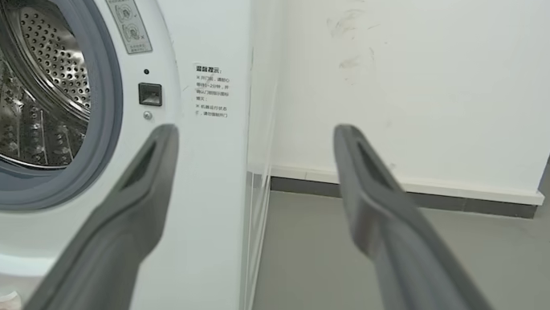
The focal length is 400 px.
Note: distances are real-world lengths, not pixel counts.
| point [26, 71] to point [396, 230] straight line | 85 cm |
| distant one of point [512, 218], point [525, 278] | Point [512, 218] |
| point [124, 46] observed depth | 36 cm |
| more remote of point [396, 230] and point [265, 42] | Point [265, 42] |
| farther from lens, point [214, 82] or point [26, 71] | Point [26, 71] |
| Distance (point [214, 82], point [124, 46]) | 10 cm |
